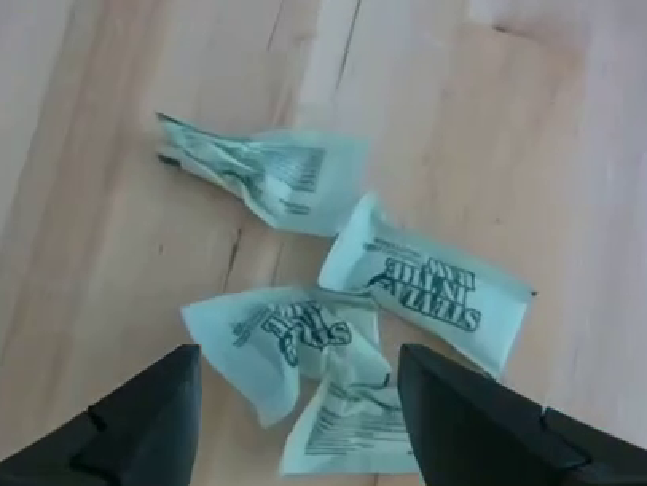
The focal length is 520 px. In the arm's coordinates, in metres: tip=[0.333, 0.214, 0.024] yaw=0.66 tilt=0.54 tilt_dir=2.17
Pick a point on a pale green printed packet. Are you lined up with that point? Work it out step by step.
Pale green printed packet: at (278, 332)
Where the gripper would land: (302, 373)
Offset right in the image ≈ -0.006 m
Offset up in the image ≈ 0.010 m
Image right, in the arm's axes = (cos(yaw), sin(yaw)) = (cos(0.66), sin(0.66)) = (0.790, 0.613)
Image up, in the arm's axes = (-sin(yaw), cos(yaw)) = (-0.613, 0.790)
Move = offset right · image right + offset up · image up = -0.006 · (0.790, 0.613) + 0.010 · (-0.613, 0.790) = (-0.011, 0.004) m
Goal = tip + move = (0.333, 0.214) + (-0.011, 0.004) = (0.322, 0.218) m
Length of the move = √((-0.011)² + 0.004²) = 0.012 m
Lined up (within 0.02 m)? 0.012 < 0.02, so yes
